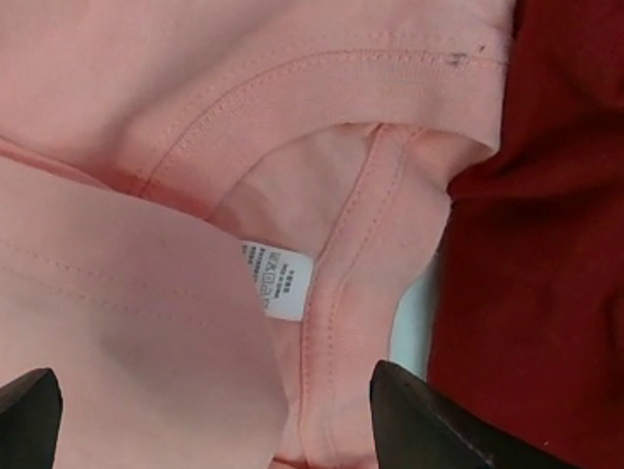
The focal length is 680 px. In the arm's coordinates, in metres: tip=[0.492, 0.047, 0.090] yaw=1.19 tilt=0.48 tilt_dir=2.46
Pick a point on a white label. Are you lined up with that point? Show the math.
White label: pixel (282, 270)
Going straight down, the gripper lands at: (199, 312)
Error right in the image ≈ 0.026 m
Error up in the image ≈ 0.003 m
Image right, in the arm's axes = (cos(yaw), sin(yaw)) = (cos(1.19), sin(1.19)) = (0.372, 0.928)
Image up, in the arm's axes = (-sin(yaw), cos(yaw)) = (-0.928, 0.372)
Move = error right · image right + error up · image up = 0.026 · (0.372, 0.928) + 0.003 · (-0.928, 0.372) = (0.007, 0.025) m
Target = tip + move = (0.492, 0.047) + (0.007, 0.025) = (0.499, 0.072) m
Distance to move = √(0.007² + 0.025²) = 0.026 m
Lined up (within 0.02 m)? 0.026 ≥ 0.02, so no
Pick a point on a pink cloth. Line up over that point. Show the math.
Pink cloth: pixel (21, 103)
Going straight down, the gripper lands at: (199, 312)
Error right in the image ≈ -0.042 m
Error up in the image ≈ 0.053 m
Image right, in the arm's axes = (cos(yaw), sin(yaw)) = (cos(1.19), sin(1.19)) = (0.372, 0.928)
Image up, in the arm's axes = (-sin(yaw), cos(yaw)) = (-0.928, 0.372)
Move = error right · image right + error up · image up = -0.042 · (0.372, 0.928) + 0.053 · (-0.928, 0.372) = (-0.065, -0.019) m
Target = tip + move = (0.492, 0.047) + (-0.065, -0.019) = (0.427, 0.028) m
Distance to move = √((-0.065)² + (-0.019)²) = 0.068 m
Lined up before the move (within 0.02 m)? 0.068 ≥ 0.02, so no
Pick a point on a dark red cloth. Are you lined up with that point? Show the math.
Dark red cloth: pixel (607, 324)
Going straight down, the gripper lands at: (199, 312)
Error right in the image ≈ 0.121 m
Error up in the image ≈ -0.013 m
Image right, in the arm's axes = (cos(yaw), sin(yaw)) = (cos(1.19), sin(1.19)) = (0.372, 0.928)
Image up, in the arm's axes = (-sin(yaw), cos(yaw)) = (-0.928, 0.372)
Move = error right · image right + error up · image up = 0.121 · (0.372, 0.928) + (-0.013) · (-0.928, 0.372) = (0.057, 0.107) m
Target = tip + move = (0.492, 0.047) + (0.057, 0.107) = (0.549, 0.154) m
Distance to move = √(0.057² + 0.107²) = 0.121 m
Lined up (within 0.02 m)? 0.121 ≥ 0.02, so no
